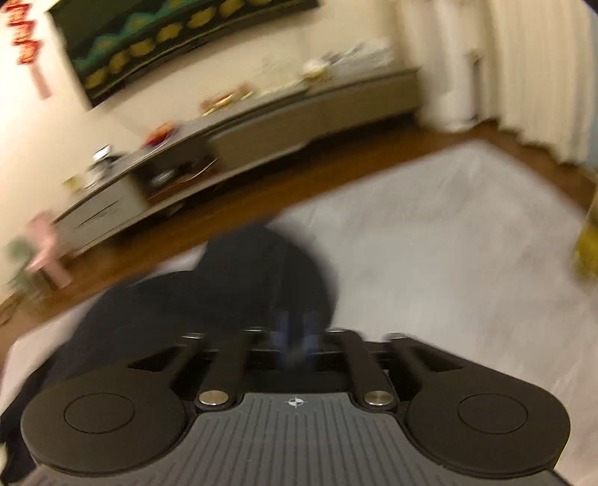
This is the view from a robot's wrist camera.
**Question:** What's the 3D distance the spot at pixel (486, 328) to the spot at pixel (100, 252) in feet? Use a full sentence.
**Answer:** The actual distance between the spot at pixel (486, 328) and the spot at pixel (100, 252) is close to 6.9 ft.

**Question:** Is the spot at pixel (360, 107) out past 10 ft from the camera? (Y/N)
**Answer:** N

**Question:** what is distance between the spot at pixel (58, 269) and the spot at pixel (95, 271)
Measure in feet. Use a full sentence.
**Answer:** Taking depth into account, the spot at pixel (58, 269) and the spot at pixel (95, 271) are 1.4 ft apart.

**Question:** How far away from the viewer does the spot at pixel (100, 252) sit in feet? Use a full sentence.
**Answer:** Looking through the camera, the spot at pixel (100, 252) is about 5.3 ft away.

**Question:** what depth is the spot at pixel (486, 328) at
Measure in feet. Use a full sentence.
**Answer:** The image puts the spot at pixel (486, 328) at a depth of 0.7 ft.

